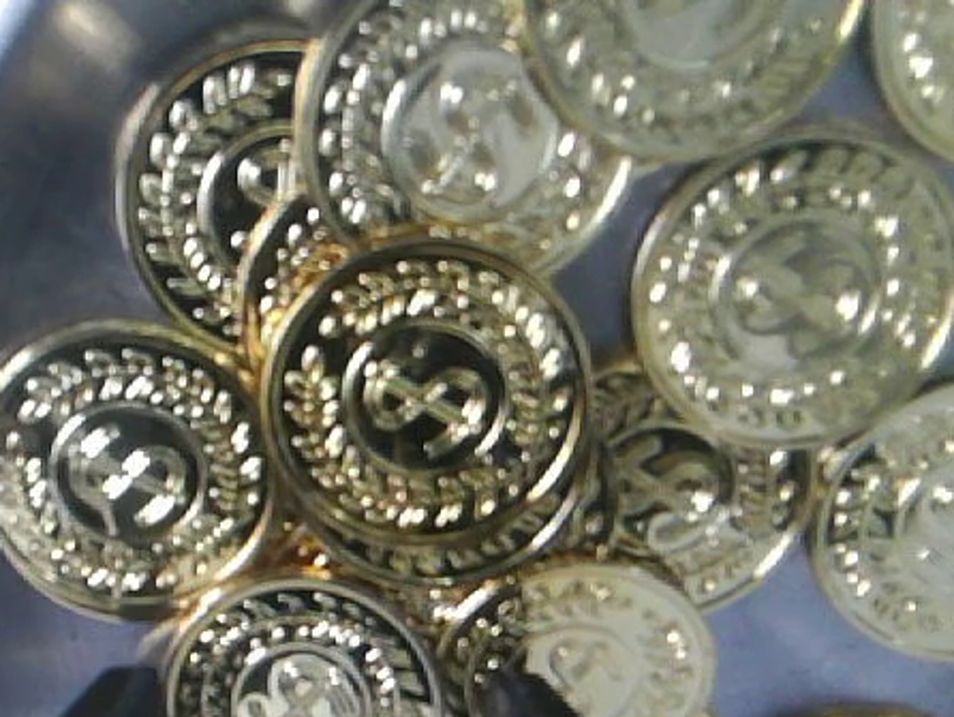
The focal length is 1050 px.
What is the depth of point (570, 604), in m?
0.125
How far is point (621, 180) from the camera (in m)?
0.108
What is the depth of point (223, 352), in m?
0.115
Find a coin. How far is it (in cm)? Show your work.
Position in the image: (803, 268)
Edges: (656, 217), (936, 356)
Apparent size = sqrt((936 - 656)^2 + (356 - 217)^2) = 313 px
Physical size: about 3.4 cm
Depth = focal length * physical size / apparent size = 1050 * 3.4 / 313 = 11.4 cm
